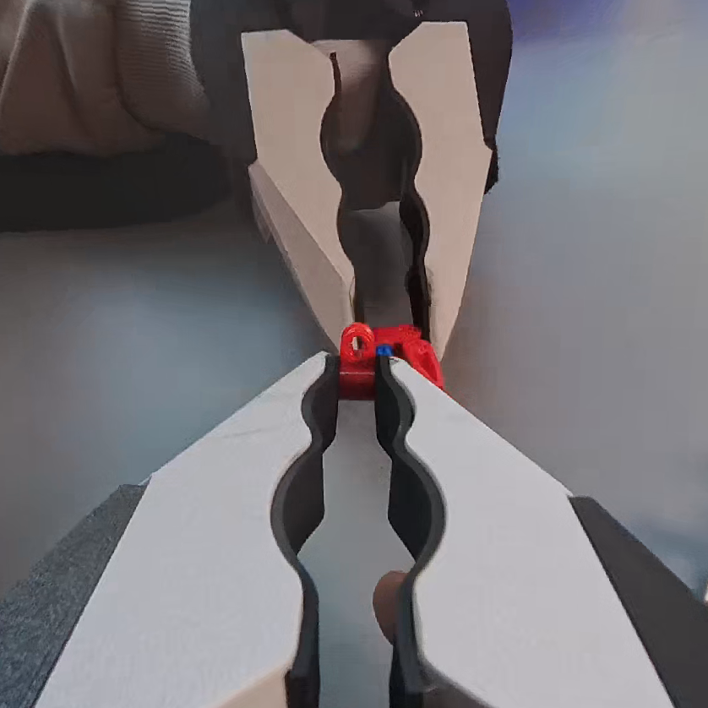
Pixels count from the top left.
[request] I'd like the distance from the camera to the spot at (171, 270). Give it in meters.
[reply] 0.305m.
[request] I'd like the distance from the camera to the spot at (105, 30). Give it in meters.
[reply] 0.308m.
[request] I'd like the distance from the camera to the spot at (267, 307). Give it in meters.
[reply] 0.277m.
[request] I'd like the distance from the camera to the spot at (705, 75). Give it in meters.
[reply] 0.350m.
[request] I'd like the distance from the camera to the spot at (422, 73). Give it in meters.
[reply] 0.206m.
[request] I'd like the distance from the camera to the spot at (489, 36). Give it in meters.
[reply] 0.211m.
